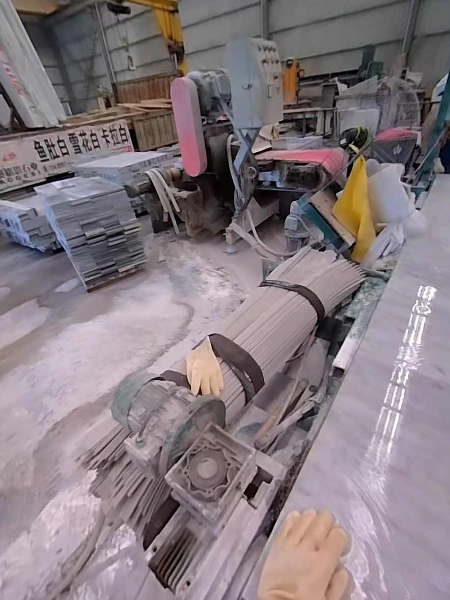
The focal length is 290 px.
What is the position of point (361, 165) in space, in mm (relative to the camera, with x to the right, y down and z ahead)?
(605, -598, 1268)

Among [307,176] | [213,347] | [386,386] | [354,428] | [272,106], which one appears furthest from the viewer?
[307,176]

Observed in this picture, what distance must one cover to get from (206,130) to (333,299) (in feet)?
6.97

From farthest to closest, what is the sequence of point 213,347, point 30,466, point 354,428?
point 30,466
point 213,347
point 354,428

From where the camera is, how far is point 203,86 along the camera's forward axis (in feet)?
7.23

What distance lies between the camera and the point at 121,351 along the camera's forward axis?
2.09m

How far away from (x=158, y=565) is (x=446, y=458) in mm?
605

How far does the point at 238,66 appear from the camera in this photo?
78.34 inches

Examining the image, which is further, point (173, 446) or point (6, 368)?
point (6, 368)

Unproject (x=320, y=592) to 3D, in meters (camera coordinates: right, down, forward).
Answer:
(0.141, 0.431, 0.420)

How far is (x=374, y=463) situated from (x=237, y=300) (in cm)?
174.9

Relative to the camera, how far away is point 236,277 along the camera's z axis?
9.171 feet

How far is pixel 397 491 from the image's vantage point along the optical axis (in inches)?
21.08

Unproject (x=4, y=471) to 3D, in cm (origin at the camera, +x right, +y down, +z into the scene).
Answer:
(-110.0, 85.4, 142.3)

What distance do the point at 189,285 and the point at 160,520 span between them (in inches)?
84.50

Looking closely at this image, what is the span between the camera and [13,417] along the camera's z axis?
1.68 meters

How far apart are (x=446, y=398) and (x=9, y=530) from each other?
170.0 cm

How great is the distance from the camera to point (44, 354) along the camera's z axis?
84.54 inches

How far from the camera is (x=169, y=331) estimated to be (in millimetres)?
2222

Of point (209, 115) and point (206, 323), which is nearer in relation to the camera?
point (206, 323)

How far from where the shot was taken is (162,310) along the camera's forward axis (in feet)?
7.99

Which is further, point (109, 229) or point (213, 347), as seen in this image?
point (109, 229)

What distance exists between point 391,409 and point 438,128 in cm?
208.6
